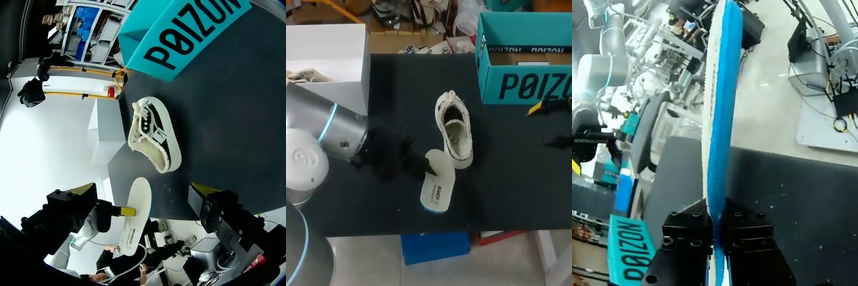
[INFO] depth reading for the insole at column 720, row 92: 6 centimeters
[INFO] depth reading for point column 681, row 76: 296 centimeters
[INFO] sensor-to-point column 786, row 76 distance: 119 centimeters
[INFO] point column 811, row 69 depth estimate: 66 centimeters
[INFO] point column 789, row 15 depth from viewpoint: 135 centimeters
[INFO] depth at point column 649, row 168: 123 centimeters
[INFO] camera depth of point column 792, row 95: 108 centimeters
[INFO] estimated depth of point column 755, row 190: 23 centimeters
